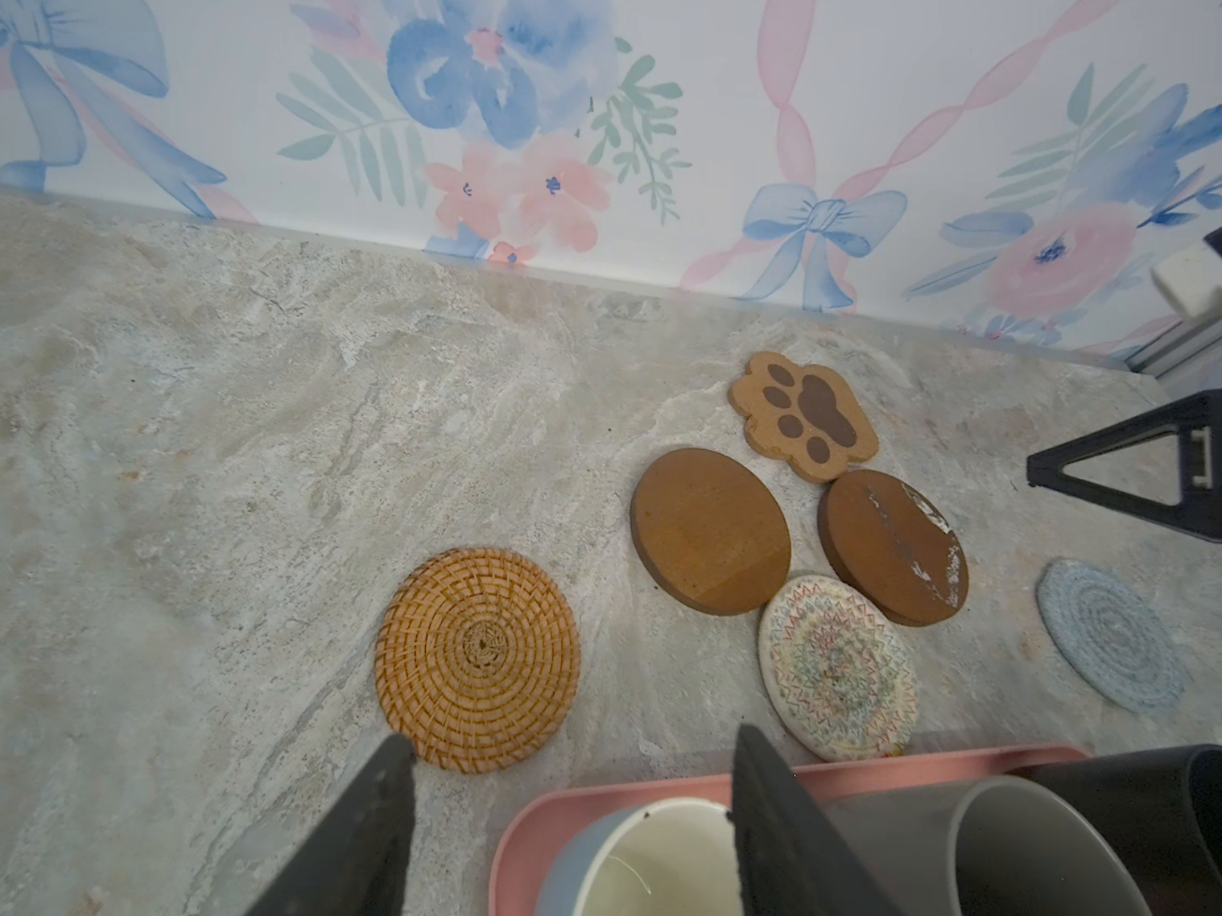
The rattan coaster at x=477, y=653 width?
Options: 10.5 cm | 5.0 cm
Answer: 10.5 cm
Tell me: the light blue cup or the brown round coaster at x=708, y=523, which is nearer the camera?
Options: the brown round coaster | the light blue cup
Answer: the light blue cup
